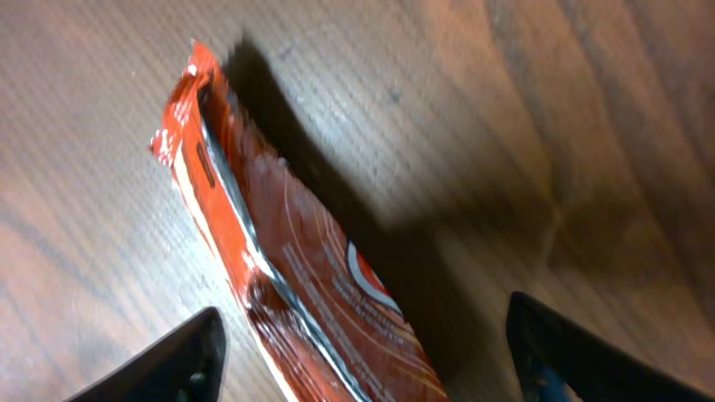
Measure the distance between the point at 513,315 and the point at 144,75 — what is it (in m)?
0.149

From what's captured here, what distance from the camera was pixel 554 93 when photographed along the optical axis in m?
0.101

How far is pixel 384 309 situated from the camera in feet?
0.400

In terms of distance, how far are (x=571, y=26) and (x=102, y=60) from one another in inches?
6.44

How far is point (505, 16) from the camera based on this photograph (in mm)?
99

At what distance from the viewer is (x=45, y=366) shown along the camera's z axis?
20.4 centimetres

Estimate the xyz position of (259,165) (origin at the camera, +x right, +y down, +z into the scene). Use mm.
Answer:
(-29, -10, 113)

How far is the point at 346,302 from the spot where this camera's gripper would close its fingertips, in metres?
0.018

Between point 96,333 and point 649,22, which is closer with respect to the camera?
point 649,22

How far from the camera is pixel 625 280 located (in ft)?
0.353

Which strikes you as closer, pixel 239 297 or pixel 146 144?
pixel 239 297

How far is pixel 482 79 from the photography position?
0.345 ft

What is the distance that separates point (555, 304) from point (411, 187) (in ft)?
0.195

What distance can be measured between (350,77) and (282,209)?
1.85 inches

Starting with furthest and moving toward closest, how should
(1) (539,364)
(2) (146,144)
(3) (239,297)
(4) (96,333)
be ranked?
(4) (96,333) → (2) (146,144) → (3) (239,297) → (1) (539,364)

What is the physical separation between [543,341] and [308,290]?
6.0 cm

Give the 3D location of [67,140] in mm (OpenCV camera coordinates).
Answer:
(-125, -26, 156)

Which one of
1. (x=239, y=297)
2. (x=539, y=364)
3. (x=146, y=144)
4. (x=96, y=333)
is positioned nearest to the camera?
(x=539, y=364)

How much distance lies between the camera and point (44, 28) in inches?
5.71

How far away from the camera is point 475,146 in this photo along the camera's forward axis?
11.0 cm

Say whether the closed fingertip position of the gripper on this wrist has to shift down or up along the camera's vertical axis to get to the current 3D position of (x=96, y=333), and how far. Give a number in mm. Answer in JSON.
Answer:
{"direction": "down", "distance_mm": 34}

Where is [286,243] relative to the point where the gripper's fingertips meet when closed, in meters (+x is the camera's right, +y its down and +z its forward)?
(-0.020, -0.022, 0.012)

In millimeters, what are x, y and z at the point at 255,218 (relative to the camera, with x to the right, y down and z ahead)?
(-28, 5, 103)

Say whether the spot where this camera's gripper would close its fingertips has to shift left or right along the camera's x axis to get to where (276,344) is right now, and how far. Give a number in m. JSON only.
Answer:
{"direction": "left", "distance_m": 0.022}

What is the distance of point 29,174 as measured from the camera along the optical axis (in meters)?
0.168

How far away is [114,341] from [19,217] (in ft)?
0.253
